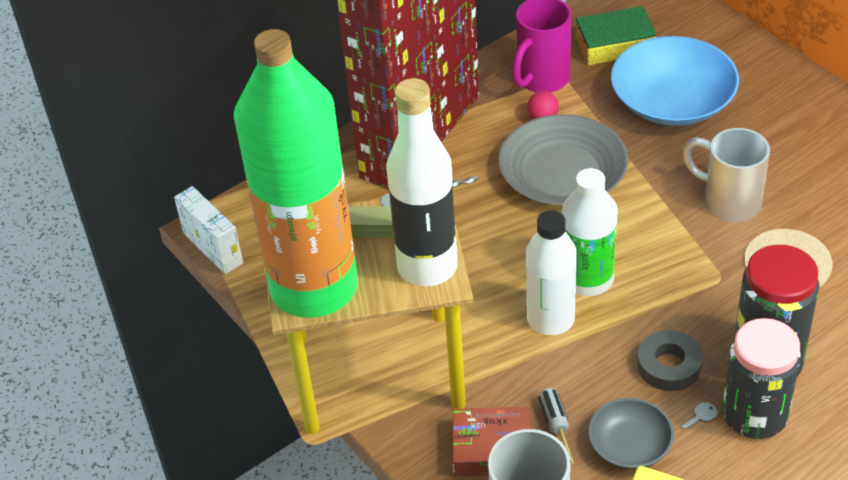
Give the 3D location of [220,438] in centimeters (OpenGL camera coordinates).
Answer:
(-34.6, -33.8, -258.9)

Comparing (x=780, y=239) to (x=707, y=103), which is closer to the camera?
(x=780, y=239)

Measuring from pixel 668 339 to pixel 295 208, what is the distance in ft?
1.615

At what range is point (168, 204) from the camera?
2.180m

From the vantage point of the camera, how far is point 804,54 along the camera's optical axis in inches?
77.57

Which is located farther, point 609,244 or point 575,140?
point 575,140

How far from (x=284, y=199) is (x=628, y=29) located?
0.768 meters

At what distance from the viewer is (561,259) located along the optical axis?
1598 millimetres

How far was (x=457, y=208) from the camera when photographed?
5.974 feet

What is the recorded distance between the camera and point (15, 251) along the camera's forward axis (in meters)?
3.094

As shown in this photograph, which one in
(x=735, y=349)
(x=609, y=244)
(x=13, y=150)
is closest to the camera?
(x=735, y=349)

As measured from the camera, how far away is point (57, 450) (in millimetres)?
2753

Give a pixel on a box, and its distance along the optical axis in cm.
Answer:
(482, 435), 156.4 cm

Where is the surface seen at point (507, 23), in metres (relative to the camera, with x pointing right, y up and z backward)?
(0.133, 0.346, -2.428)

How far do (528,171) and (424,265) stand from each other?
0.415 metres

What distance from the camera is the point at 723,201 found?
1.761 m

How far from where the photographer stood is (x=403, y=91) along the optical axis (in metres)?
1.342

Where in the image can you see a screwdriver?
(555, 414)

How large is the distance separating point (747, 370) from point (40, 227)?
198.2 cm
